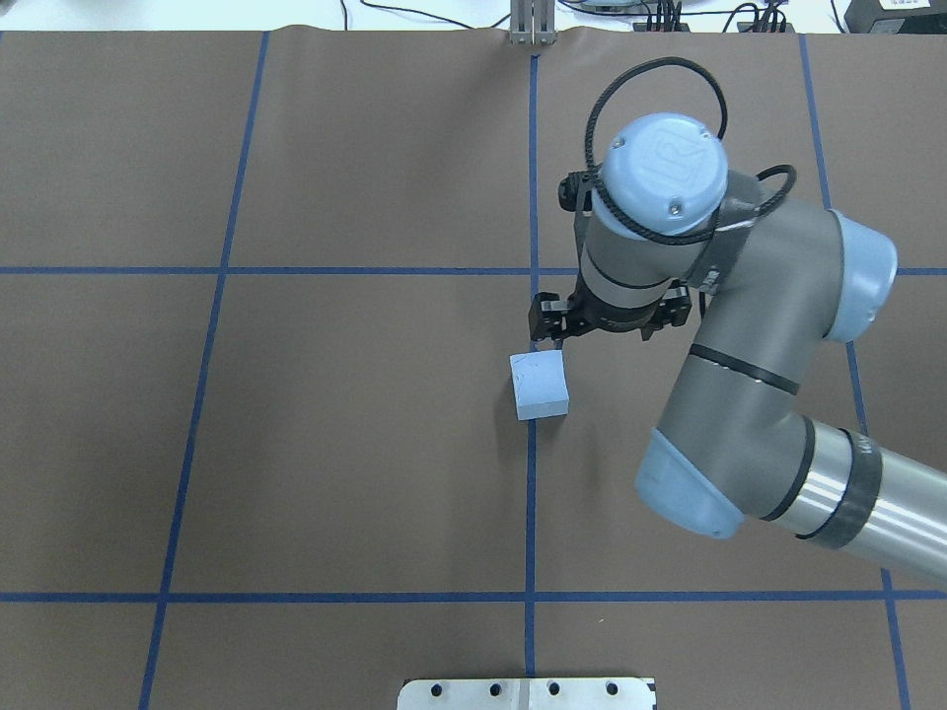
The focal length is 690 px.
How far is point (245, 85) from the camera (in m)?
1.00
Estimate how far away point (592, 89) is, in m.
1.01
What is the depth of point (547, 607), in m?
0.76
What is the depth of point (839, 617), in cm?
75.5
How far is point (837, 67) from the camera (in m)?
1.02
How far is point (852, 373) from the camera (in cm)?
85.5
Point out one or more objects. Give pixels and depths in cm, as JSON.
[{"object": "aluminium frame post", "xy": [532, 23], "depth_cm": 98.9}]
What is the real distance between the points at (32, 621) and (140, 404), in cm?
25.1
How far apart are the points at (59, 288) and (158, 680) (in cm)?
50.6
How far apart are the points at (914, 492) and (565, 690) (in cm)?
43.4
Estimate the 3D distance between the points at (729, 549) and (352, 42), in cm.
88.5
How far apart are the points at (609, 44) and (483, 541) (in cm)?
73.9
